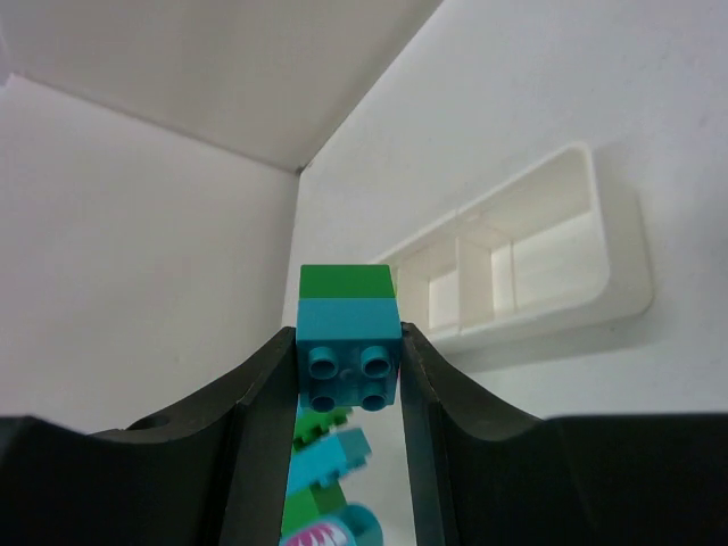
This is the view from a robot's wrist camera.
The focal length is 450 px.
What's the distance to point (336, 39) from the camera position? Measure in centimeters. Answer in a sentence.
Measured from the camera, point (336, 39) is 65.9cm away.
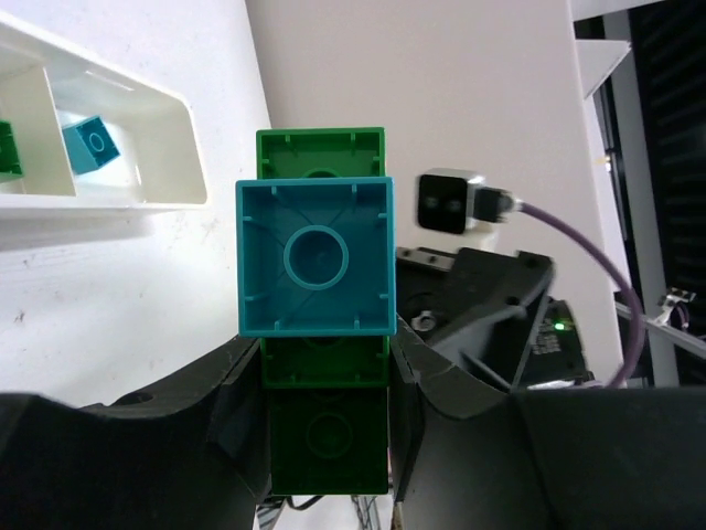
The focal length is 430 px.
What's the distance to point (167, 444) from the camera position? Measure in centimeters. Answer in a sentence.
Measured from the camera, point (167, 444) is 5.3cm away.
